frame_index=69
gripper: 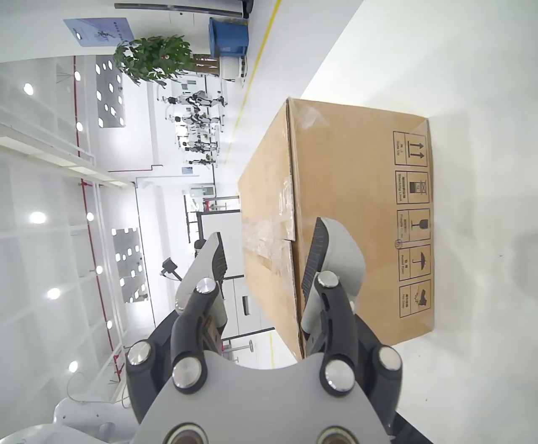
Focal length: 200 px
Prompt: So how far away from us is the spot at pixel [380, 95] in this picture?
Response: The depth is 264 mm.

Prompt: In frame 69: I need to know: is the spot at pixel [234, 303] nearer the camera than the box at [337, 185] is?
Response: no

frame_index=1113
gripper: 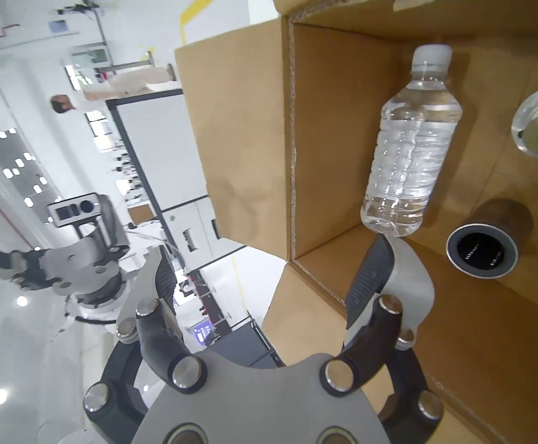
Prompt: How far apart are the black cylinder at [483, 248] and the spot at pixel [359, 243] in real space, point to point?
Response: Roughly 121 mm.

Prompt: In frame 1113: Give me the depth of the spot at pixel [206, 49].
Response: Close to 175 mm.

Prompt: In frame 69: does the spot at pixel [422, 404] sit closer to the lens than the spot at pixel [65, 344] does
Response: yes

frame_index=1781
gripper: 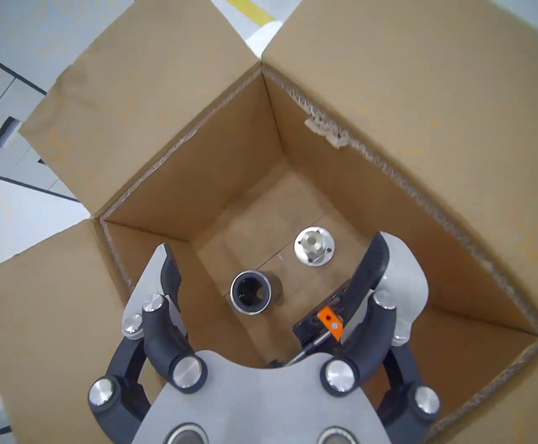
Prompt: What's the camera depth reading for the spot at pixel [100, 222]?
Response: It's 208 mm away.

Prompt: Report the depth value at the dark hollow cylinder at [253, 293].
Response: 262 mm from the camera.

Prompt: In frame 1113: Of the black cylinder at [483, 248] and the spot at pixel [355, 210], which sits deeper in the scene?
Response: The farther one is the spot at pixel [355, 210].

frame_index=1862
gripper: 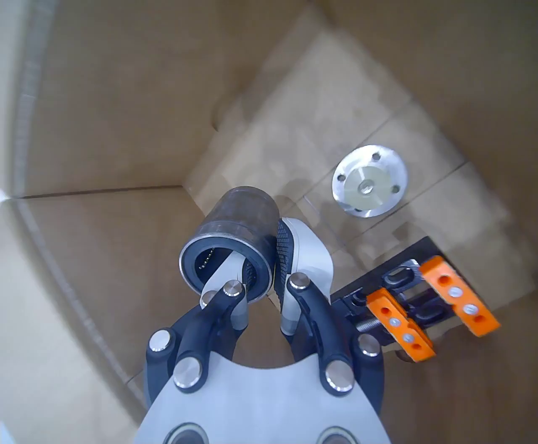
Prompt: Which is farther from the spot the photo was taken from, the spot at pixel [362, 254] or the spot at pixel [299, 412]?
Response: The spot at pixel [362, 254] is further away.

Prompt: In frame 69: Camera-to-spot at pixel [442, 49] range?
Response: That's 178 mm.

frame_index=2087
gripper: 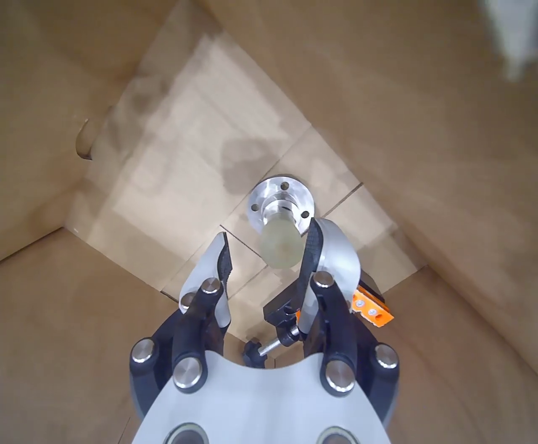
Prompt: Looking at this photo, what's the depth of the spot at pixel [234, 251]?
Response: It's 201 mm away.

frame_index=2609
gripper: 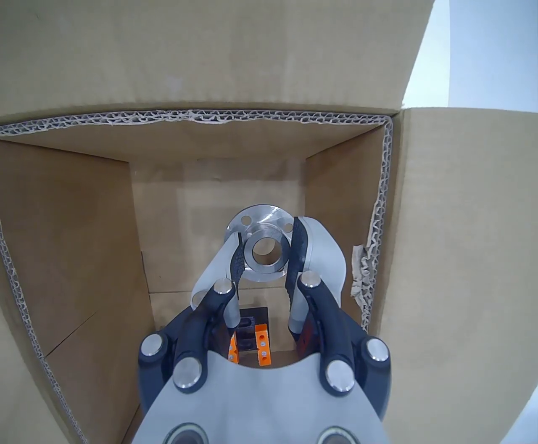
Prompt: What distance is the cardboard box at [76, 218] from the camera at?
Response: That's 166 mm.

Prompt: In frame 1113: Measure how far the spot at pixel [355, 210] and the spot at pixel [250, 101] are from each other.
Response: 193 mm

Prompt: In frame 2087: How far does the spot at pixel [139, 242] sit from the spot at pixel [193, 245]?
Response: About 51 mm.

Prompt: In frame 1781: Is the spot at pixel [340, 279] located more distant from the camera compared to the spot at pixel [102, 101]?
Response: yes

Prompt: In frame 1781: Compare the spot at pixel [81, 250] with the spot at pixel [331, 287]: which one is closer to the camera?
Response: That would be the spot at pixel [81, 250].

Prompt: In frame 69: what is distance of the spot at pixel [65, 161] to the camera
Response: Approximately 3998 mm.

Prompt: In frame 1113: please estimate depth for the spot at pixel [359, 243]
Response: The camera is 268 mm from the spot at pixel [359, 243].

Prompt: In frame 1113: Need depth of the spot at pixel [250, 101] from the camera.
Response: That's 181 mm.

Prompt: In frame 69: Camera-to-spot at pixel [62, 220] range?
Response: Looks like 4403 mm.

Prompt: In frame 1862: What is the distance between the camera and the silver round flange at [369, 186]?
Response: Roughly 168 mm.

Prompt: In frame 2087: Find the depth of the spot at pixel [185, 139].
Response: Estimated at 154 mm.

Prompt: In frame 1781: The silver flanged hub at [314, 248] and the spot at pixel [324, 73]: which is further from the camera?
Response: the silver flanged hub at [314, 248]

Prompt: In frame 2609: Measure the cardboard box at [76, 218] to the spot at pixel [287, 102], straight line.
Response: 191 mm

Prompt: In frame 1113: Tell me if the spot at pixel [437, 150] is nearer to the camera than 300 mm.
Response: yes

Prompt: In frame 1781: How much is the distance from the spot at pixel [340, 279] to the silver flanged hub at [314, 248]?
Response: 54 mm or so.

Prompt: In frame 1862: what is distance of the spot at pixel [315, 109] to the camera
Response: It's roughly 174 mm from the lens.

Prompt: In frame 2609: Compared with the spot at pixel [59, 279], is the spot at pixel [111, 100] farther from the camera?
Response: no

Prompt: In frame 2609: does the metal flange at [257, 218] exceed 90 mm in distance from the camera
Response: yes

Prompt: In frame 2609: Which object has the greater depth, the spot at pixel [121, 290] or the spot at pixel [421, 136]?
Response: The spot at pixel [121, 290] lies farther out.

